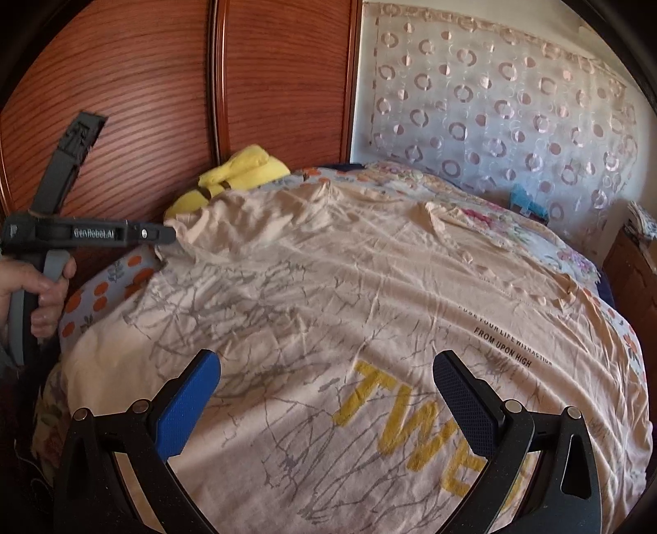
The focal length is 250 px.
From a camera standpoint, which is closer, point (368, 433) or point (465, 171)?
point (368, 433)

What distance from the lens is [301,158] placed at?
1.022 m

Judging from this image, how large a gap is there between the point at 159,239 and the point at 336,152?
115.7 cm

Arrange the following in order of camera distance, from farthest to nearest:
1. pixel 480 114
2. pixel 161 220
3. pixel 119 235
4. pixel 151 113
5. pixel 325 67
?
pixel 480 114 → pixel 325 67 → pixel 161 220 → pixel 151 113 → pixel 119 235

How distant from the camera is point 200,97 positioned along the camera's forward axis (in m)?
0.568

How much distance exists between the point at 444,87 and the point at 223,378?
6.982 feet

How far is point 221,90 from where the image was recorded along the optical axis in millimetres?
576

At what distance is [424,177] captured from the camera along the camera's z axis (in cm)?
121.4

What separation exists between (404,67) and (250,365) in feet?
7.286

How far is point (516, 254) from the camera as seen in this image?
28.0cm

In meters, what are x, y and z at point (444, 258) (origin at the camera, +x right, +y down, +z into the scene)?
(0.130, -0.024, 0.262)

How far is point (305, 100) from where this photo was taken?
33.64 inches

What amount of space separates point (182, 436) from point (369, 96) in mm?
2369

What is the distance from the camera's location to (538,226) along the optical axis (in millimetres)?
943

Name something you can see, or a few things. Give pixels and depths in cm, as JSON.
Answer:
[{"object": "patterned curtain", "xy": [493, 115], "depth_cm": 124.1}]

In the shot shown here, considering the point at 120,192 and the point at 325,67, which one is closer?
the point at 120,192

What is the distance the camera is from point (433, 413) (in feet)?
0.460

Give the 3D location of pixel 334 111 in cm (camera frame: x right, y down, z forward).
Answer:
(3.8, -79.6, 102.0)
